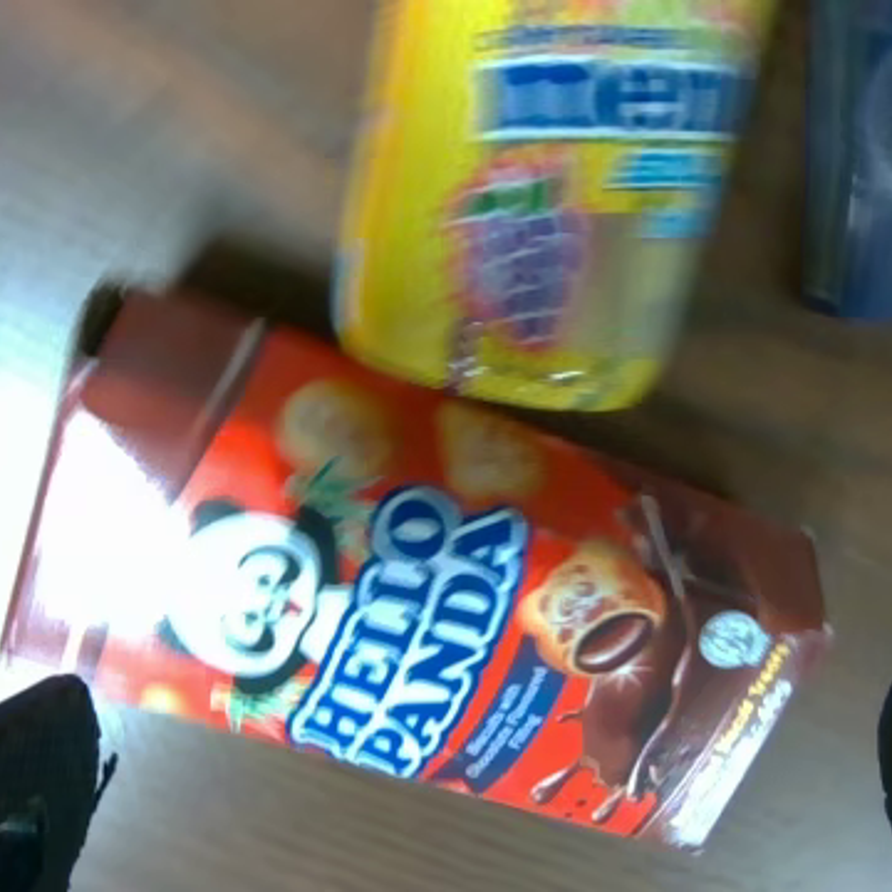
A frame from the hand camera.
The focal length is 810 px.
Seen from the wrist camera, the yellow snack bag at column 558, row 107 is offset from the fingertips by 0.011 m to the right.
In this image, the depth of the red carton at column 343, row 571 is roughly 0.135 m.
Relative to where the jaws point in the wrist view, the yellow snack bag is 0.067 m up.
